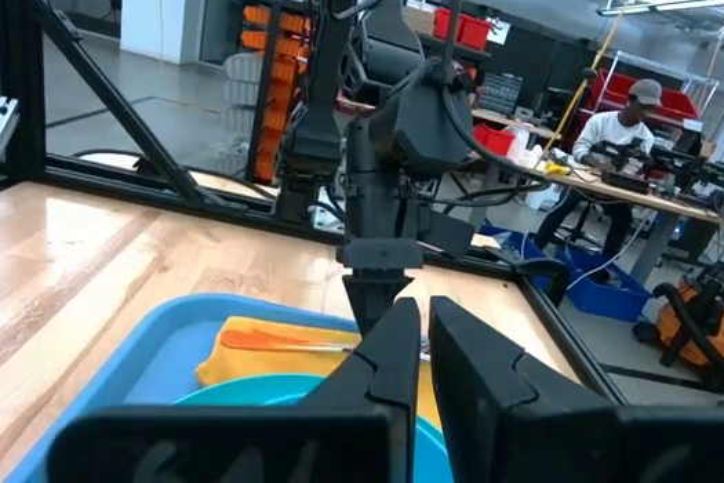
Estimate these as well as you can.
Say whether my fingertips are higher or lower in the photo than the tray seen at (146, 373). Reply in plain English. In the photo, the fingertips appear higher than the tray seen at (146, 373).
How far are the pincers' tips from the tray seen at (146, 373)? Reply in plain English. Something like 33.2 cm.
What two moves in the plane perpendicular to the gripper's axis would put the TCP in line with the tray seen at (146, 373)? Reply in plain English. It's 19.9 cm to the left and 17.4 cm down in the gripper's frame.
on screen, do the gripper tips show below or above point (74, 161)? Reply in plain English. The gripper tips appear below point (74, 161) in the 2D image.
